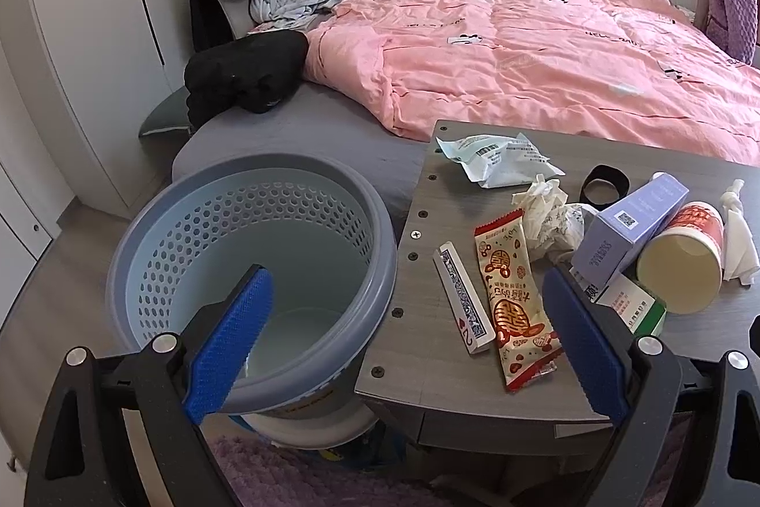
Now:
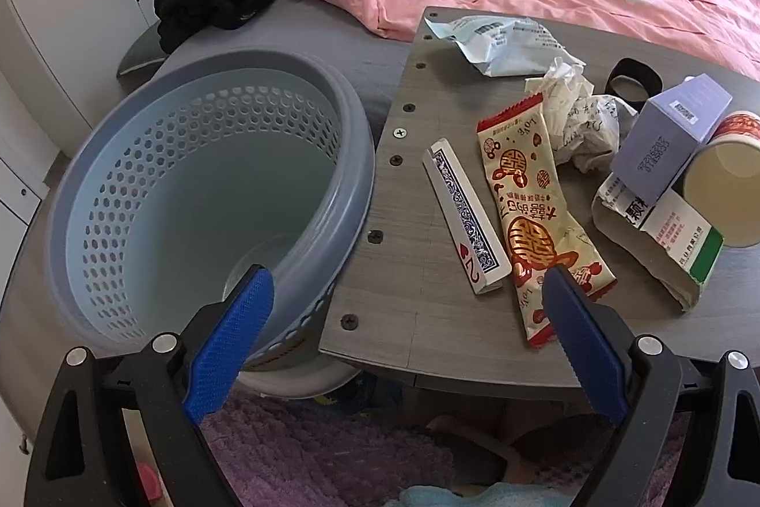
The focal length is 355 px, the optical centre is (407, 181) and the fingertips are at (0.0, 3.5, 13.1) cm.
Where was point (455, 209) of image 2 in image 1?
[456, 294]
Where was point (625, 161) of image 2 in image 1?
[581, 258]
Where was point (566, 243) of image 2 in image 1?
[538, 317]
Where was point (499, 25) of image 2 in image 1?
[495, 147]
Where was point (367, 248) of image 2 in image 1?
[391, 321]
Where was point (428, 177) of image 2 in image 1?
[436, 270]
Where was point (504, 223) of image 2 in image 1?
[492, 303]
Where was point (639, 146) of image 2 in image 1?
[590, 248]
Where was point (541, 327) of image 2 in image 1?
[516, 376]
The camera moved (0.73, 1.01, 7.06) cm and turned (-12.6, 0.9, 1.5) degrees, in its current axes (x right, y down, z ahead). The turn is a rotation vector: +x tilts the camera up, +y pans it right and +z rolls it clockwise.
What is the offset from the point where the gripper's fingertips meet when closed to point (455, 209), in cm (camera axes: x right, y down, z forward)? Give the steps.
Same point in image 1: (456, 294)
Lens distortion: small
Without the rotation = (456, 294) rotated by (12.6, -0.9, -1.5) degrees = (450, 211)
Shift in x = 450 - 455 = -5 px, too small to triangulate
Depth: about 18.2 cm
Right of the camera = (x - centre x) * depth / focal length = (455 - 407) * 18.2 / 355 = 2.5 cm
Down from the camera = (y - centre y) * depth / focal length = (209 - 181) * 18.2 / 355 = 1.4 cm
Offset = (right, down, depth) - fingertips = (2.5, 1.4, 18.2) - (0.0, 3.5, 13.1) = (2.5, -2.1, 5.1) cm
If I closed now, would that point be between the fingertips? no
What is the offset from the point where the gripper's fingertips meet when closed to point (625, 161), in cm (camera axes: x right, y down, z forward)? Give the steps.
Same point in image 1: (581, 258)
Lens distortion: too large to triangulate
Depth: about 14.6 cm
Right of the camera: about 10.4 cm
Down from the camera: about -1.0 cm
Offset = (right, down, depth) - fingertips = (10.4, -1.0, 14.6) - (0.0, 3.5, 13.1) = (10.4, -4.5, 1.5) cm
If I closed now, would that point be between the fingertips? no
